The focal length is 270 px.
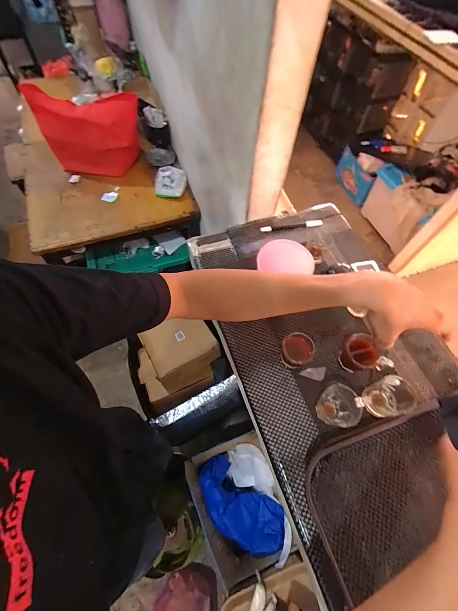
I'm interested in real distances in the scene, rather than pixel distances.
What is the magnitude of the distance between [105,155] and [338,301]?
3.541ft

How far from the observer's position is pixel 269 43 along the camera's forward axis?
14.28 inches

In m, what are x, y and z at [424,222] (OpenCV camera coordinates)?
(1.065, -0.449, 1.488)

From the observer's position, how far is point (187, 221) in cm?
101.0

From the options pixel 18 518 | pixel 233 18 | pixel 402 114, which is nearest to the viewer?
pixel 18 518

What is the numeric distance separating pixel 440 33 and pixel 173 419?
6.280ft

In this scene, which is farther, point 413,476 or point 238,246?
point 238,246

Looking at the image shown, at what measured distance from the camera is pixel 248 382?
1.551 ft

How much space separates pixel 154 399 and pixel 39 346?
854mm

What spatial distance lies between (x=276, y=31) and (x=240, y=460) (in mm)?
1279

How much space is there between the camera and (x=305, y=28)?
13.78 inches

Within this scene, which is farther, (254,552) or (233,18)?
(254,552)

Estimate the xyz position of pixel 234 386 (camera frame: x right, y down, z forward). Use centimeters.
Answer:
(2.2, 31.0, 104.5)

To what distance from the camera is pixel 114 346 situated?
1.45m

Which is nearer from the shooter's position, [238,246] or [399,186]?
[238,246]

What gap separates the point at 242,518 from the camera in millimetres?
1002

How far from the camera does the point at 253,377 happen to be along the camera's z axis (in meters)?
0.48

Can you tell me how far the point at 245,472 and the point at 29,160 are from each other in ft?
5.04

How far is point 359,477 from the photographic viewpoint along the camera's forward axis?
0.38 m

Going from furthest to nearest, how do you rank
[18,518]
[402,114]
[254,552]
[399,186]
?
[402,114] > [399,186] > [254,552] > [18,518]

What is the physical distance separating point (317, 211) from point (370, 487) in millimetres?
555

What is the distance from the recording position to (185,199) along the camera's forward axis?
40.38 inches

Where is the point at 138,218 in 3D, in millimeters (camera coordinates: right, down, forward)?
(-317, -304, 960)
